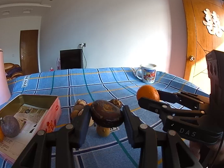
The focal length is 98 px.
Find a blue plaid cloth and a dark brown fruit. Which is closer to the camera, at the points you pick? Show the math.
Blue plaid cloth: at (93, 84), depth ≈ 45.3 cm
Dark brown fruit: at (106, 115), depth ≈ 10.0 cm
Depths: 10.0 < 45.3
Answer: dark brown fruit
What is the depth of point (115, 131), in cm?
18.6
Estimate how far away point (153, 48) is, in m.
1.094
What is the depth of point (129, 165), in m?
0.107
